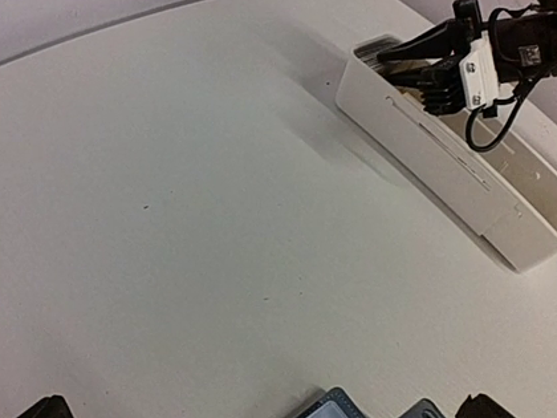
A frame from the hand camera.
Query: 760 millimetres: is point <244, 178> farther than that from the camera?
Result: No.
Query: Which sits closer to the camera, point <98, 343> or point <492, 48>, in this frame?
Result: point <98, 343>
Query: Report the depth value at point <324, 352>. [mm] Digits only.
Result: 275
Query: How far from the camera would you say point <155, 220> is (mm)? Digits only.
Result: 292
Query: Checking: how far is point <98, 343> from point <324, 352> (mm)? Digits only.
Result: 137
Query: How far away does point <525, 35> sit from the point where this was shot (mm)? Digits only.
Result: 310
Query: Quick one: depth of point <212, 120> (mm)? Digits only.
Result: 368
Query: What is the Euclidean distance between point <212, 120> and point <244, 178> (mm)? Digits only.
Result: 65
